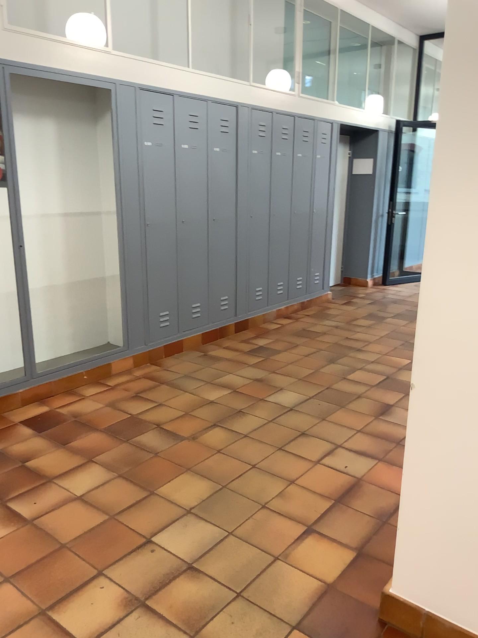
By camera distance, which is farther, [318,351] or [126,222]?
[318,351]

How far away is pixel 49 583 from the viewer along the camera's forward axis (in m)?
2.02

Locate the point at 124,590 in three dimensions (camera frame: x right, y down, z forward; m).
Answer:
(-0.42, 1.04, 1.98)

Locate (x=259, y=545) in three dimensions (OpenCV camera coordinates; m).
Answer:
(0.09, 0.98, 2.23)

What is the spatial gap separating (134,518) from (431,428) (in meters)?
1.44

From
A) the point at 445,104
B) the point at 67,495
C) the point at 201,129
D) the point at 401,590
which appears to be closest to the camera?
the point at 445,104

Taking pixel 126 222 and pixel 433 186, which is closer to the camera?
pixel 433 186

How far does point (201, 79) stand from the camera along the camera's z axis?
441 cm

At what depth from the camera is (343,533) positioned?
7.60 ft

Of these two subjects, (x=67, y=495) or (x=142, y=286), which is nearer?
(x=67, y=495)

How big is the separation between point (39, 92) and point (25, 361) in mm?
1917

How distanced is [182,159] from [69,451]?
2.61m

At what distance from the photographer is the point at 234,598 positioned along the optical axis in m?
1.96

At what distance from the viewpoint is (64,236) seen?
163 inches

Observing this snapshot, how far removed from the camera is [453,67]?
1.41 metres

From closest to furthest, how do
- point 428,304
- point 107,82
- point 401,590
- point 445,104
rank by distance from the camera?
point 445,104 → point 428,304 → point 401,590 → point 107,82

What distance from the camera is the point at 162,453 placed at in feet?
9.77

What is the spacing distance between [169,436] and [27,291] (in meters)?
1.56

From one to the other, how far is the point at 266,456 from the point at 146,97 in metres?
2.81

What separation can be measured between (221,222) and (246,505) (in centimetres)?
306

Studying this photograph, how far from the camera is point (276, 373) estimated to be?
422cm

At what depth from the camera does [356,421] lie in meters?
3.41

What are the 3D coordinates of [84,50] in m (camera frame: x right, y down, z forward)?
(-1.06, -1.82, 3.67)
